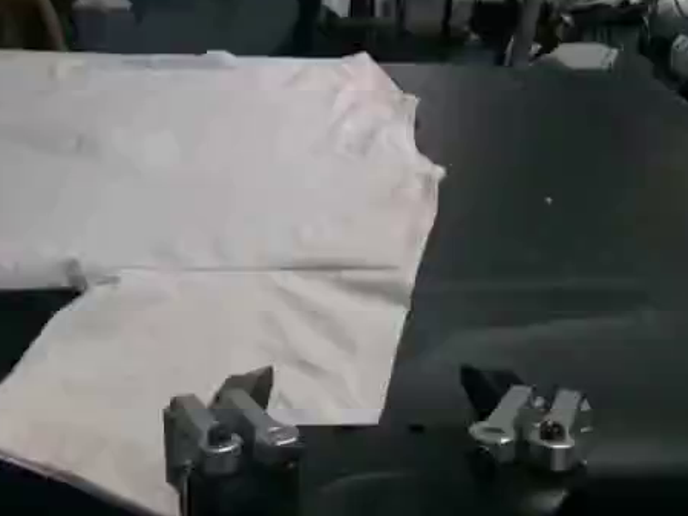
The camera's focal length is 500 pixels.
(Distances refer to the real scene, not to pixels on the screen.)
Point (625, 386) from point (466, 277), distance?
11.5 cm

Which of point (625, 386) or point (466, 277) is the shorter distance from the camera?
point (625, 386)

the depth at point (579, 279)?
35.1 cm

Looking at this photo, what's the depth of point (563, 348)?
29.6 cm

